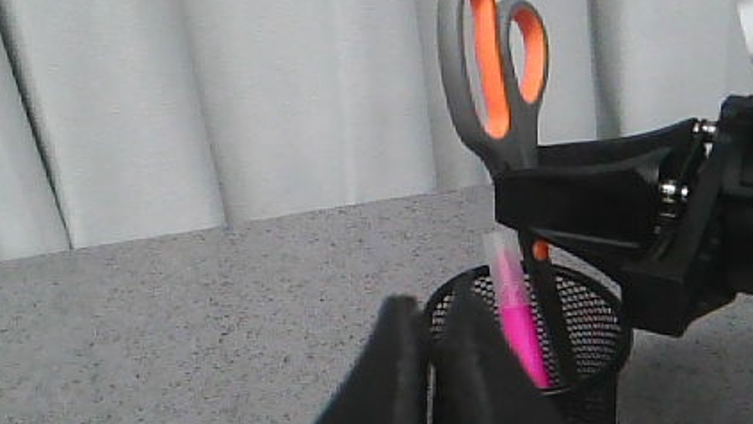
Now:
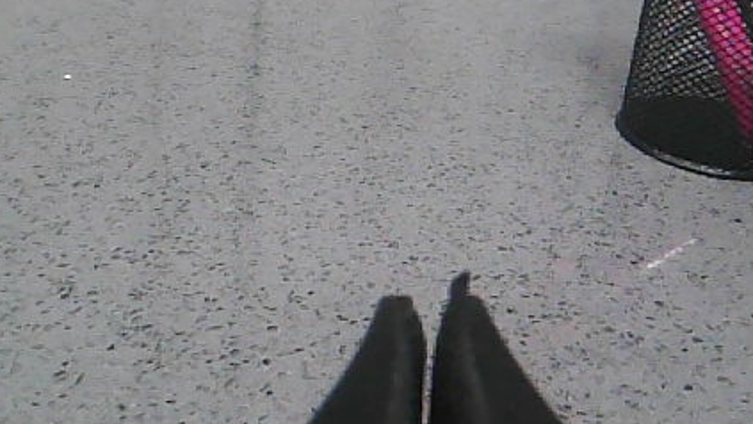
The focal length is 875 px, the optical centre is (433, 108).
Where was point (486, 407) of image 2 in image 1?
on the gripper
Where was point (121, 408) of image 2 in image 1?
out of view
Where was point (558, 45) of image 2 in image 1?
hidden
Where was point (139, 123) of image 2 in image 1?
out of view
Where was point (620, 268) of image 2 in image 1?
out of view
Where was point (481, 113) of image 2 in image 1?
out of view
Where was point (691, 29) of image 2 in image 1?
out of view
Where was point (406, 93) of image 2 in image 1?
out of view
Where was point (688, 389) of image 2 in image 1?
out of view
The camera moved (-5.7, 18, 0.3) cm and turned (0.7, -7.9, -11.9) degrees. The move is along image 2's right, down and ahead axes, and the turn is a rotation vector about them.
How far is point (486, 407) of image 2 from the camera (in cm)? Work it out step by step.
Match in image 1: it moves with the camera, so can't triangulate
Depth by eye ~ 8.4 cm
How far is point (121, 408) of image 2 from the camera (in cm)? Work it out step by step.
Match in image 1: out of view, so can't triangulate
Depth by eye ~ 21.5 cm
